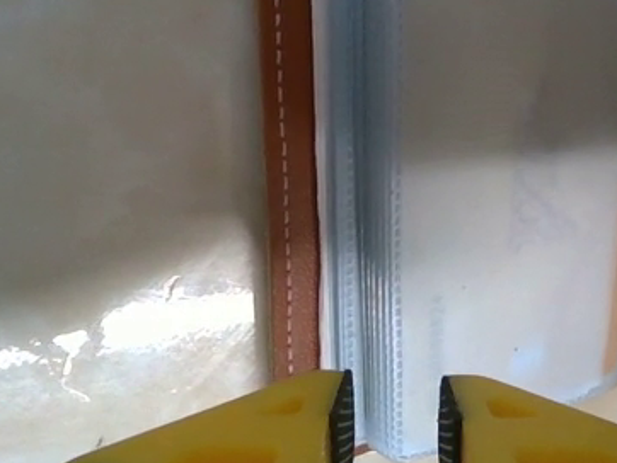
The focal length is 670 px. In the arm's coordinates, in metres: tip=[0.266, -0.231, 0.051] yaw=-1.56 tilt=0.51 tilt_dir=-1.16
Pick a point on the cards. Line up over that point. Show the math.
Cards: pixel (498, 189)
Where the gripper would land: (321, 314)
Gap right in the picture ≈ 0.033 m
Gap up in the picture ≈ 0.021 m
Picture right, in the arm's axes = (cos(yaw), sin(yaw)) = (cos(-1.56), sin(-1.56)) = (0.011, -1.000)
Picture up, in the arm's axes = (-sin(yaw), cos(yaw)) = (1.000, 0.011)
Move = gap right × picture right + gap up × picture up = 0.033 × (0.011, -1.000) + 0.021 × (1.000, 0.011) = (0.021, -0.033) m
New position = tip + move = (0.266, -0.231) + (0.021, -0.033) = (0.287, -0.264) m
Distance to move = √(0.021² + (-0.033)²) = 0.039 m
Lined up already (within 0.02 m)? 0.039 ≥ 0.02, so no
